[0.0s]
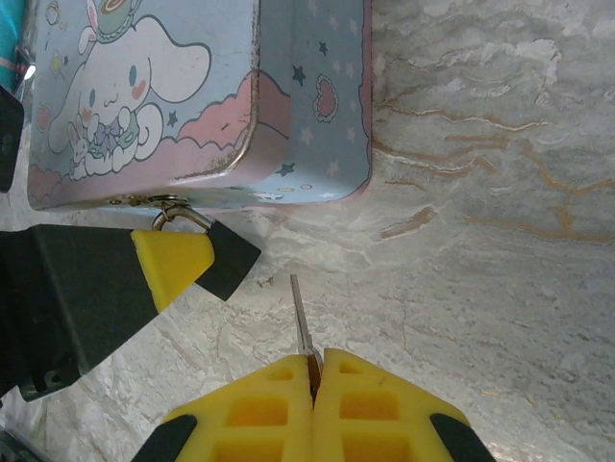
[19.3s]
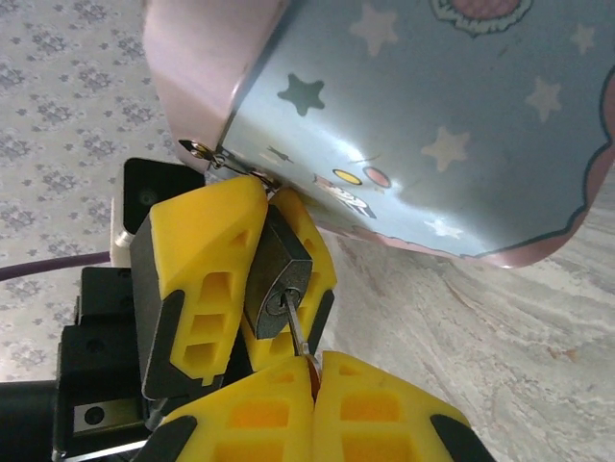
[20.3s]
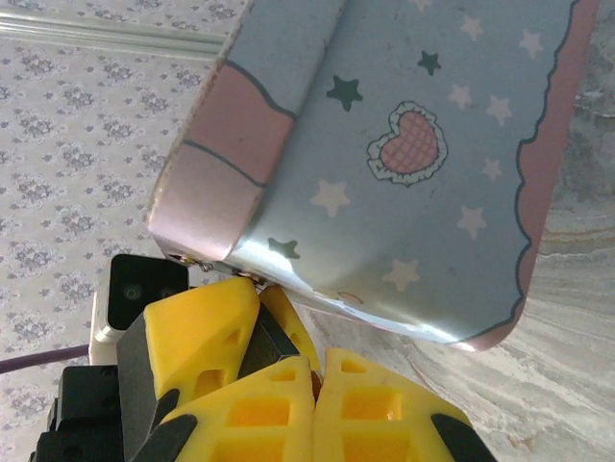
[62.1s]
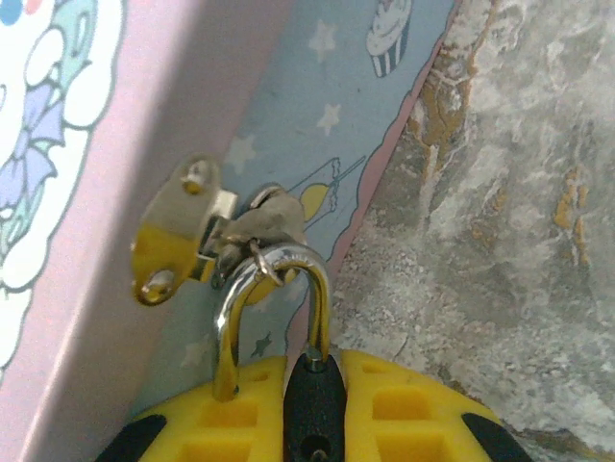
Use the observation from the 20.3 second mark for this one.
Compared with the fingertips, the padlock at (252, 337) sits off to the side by 1.9 centimeters left.
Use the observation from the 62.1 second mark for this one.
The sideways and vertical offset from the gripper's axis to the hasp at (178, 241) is 1.9 centimeters left and 4.9 centimeters up.
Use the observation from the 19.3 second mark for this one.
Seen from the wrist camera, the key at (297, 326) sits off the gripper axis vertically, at 0.4 centimeters up.
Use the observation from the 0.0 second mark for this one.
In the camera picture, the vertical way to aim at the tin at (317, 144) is up.
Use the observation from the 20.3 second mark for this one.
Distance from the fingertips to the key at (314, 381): 1.8 centimeters.
